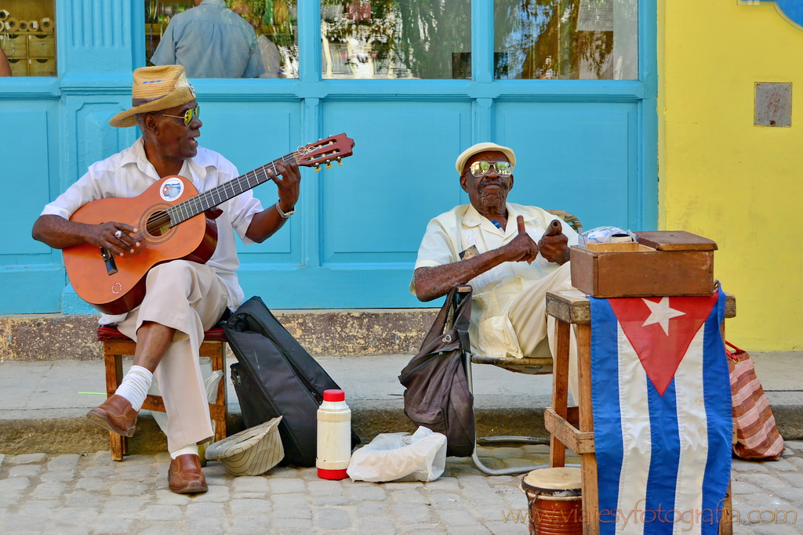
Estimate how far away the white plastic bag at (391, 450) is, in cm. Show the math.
Edges: (350, 457), (446, 457)
Actual size across the view ≈ 37.6 cm
Size in pixels = 446 - 350 = 96 px
Focal length ≈ 1720 px
Distance = focal length * actual size / size in pixels = 1720 * 37.6 / 96 = 673.7 cm
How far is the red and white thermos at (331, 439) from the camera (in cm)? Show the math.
Edges: (334, 389), (333, 479)
Actual size across the view ≈ 36.2 cm
Size in pixels = sqrt((334 - 333)^2 + (479 - 389)^2) = 90 px
Distance = focal length * actual size / size in pixels = 1720 * 36.2 / 90 = 691.8 cm
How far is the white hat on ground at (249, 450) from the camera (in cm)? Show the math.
Edges: (206, 450), (281, 419)
Actual size across the view ≈ 32.6 cm
Size in pixels = sqrt((281 - 206)^2 + (450 - 419)^2) = 81 px
Distance = focal length * actual size / size in pixels = 1720 * 32.6 / 81 = 692.2 cm
